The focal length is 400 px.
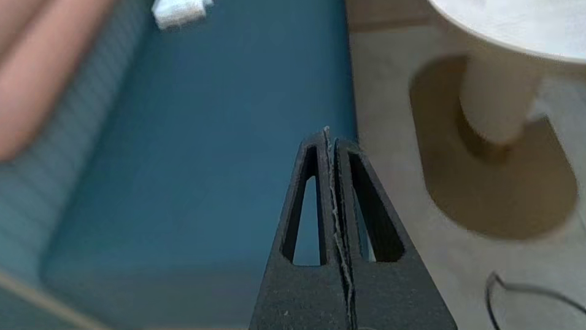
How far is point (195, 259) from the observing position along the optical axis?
64.5cm

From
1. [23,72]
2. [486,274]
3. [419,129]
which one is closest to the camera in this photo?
[23,72]

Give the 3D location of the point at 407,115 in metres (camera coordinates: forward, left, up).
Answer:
(1.408, -0.405, 0.176)

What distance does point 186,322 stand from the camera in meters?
0.891

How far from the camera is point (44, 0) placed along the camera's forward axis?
676mm

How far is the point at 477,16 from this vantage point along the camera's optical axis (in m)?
0.392

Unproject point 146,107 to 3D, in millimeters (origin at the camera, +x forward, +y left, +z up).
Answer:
(874, 319, 127)

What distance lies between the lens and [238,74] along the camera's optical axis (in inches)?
34.85

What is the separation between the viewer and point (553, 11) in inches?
14.96

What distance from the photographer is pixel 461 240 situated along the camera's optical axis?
110.6 cm

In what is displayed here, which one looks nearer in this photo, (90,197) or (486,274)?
(90,197)

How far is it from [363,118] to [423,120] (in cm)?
20.5

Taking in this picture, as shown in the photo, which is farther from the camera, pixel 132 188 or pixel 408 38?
pixel 408 38

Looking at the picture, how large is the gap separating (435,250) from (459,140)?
40.2cm

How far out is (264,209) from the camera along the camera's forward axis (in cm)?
66.9

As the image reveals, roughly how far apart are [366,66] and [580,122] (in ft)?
2.475

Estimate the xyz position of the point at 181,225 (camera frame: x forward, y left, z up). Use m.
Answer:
(0.681, 0.189, -0.102)

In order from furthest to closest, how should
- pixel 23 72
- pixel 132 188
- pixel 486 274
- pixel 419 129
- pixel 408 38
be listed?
1. pixel 408 38
2. pixel 419 129
3. pixel 486 274
4. pixel 132 188
5. pixel 23 72

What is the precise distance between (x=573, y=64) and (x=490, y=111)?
30.16 inches

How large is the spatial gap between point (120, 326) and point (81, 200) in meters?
0.353

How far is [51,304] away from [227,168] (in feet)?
1.425

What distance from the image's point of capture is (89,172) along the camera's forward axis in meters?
0.791
